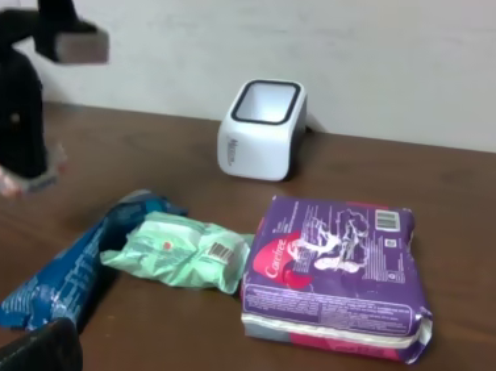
Input: Considering only straight-line distance, is the purple package within 100 mm of the gripper's fingertips?
Output: Nope.
Input: Measured from the scanner, is the purple package up or down in the camera frame?
Output: down
Input: Holding the scanner in place, would the gripper need a rightward shift to come in line with it?
Output: Nope.
Input: Is the purple package supposed to come closer to the camera or go farther from the camera to get to the scanner?
Output: farther
